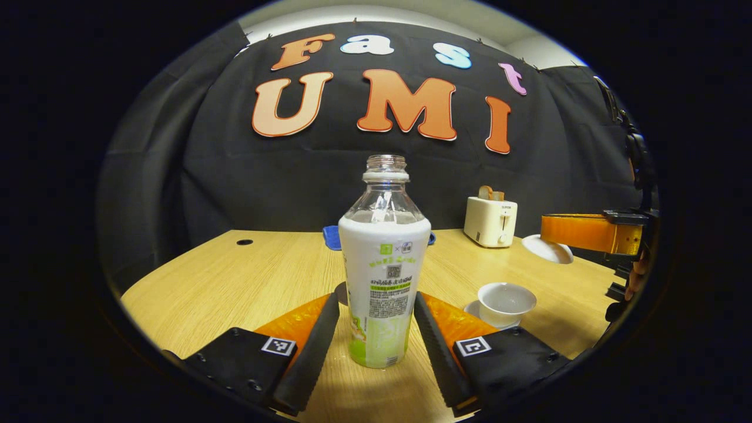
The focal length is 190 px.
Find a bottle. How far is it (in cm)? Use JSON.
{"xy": [385, 227], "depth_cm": 9.5}
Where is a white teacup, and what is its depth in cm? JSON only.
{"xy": [507, 300], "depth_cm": 17.2}
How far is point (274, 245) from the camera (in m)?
0.474
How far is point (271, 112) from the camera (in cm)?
51.3
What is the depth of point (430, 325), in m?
0.091
